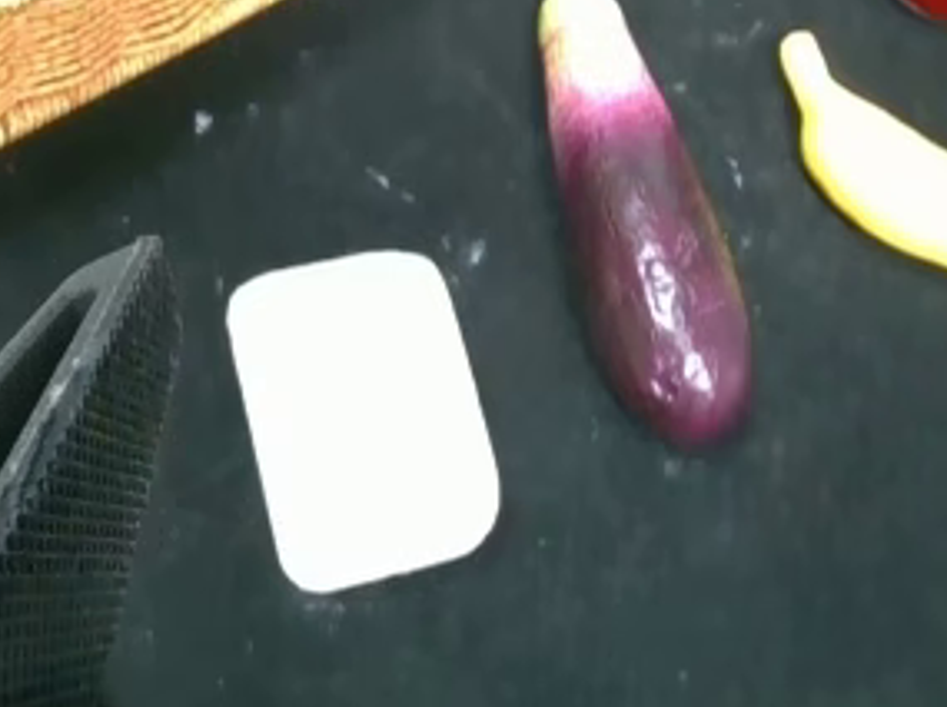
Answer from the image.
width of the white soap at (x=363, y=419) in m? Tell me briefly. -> Just about 0.060 m.
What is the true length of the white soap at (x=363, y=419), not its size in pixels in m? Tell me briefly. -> It's about 0.086 m long.
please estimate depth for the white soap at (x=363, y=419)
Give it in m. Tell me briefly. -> 0.281 m or so.
